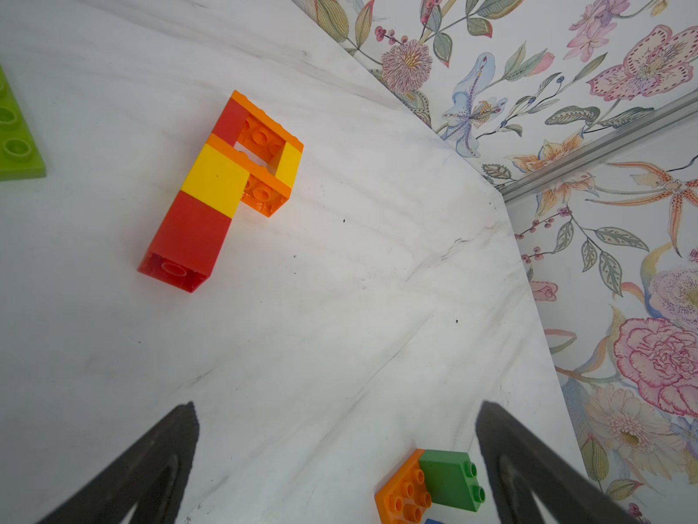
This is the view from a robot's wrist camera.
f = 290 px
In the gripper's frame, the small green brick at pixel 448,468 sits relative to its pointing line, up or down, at 5.7 inches down.
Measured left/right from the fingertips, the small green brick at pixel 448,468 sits 3.3 inches right.
